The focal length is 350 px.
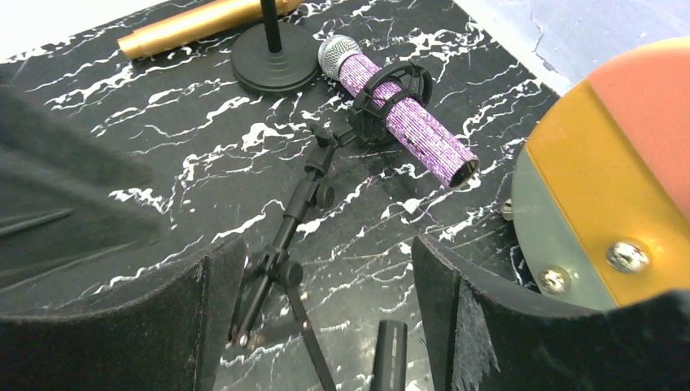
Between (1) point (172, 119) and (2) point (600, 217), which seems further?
(1) point (172, 119)

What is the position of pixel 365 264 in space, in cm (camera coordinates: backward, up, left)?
(-34.3, -6.3, -1.9)

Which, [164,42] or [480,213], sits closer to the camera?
[480,213]

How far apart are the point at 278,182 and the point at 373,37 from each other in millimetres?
245

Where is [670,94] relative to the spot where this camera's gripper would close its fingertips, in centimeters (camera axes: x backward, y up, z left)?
(-3.0, 7.1, -17.4)

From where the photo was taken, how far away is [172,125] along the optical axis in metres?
0.396

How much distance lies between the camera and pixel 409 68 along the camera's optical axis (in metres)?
0.334

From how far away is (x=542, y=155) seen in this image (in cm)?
27.5

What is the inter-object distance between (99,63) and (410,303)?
45.8 centimetres

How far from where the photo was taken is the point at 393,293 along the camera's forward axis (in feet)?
1.093

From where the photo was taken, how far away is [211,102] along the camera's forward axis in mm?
412

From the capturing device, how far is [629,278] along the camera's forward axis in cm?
22.6

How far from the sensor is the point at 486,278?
93mm

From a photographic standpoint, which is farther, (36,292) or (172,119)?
(172,119)

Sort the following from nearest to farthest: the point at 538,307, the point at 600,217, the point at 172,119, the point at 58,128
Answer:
the point at 538,307
the point at 58,128
the point at 600,217
the point at 172,119

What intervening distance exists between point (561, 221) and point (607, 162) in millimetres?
65

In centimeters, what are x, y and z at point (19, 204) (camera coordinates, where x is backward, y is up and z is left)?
(-12.6, -0.2, 11.8)

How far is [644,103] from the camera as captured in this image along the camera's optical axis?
7.52 inches

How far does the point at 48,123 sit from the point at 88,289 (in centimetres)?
20.4

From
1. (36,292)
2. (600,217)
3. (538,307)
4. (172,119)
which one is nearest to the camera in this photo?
(538,307)

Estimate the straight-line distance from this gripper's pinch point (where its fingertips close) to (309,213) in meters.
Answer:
0.214

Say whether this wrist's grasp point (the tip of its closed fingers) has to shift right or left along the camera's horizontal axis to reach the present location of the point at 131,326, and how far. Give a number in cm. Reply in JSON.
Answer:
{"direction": "left", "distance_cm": 3.6}

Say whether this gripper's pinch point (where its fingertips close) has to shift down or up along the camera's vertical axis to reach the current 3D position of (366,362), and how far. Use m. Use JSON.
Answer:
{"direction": "down", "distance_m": 0.125}

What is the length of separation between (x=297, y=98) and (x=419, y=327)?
285mm

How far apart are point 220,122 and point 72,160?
0.726 feet

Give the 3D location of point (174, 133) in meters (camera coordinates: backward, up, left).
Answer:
(-0.392, 0.073, 0.191)

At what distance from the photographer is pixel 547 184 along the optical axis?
0.278m
